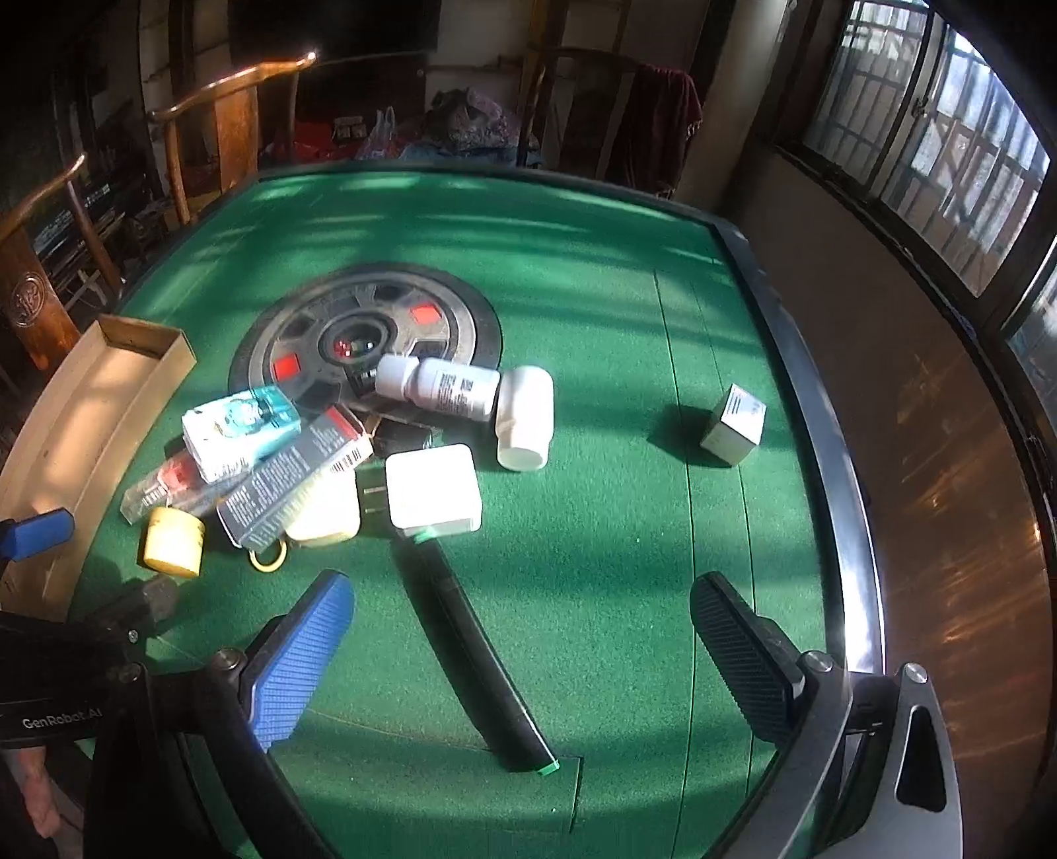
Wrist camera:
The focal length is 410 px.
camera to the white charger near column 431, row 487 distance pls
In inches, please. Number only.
8.6
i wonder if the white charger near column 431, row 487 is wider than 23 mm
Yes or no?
Yes
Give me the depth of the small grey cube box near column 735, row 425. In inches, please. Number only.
10.2
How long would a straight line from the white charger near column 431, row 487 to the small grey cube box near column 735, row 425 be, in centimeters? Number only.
20.9
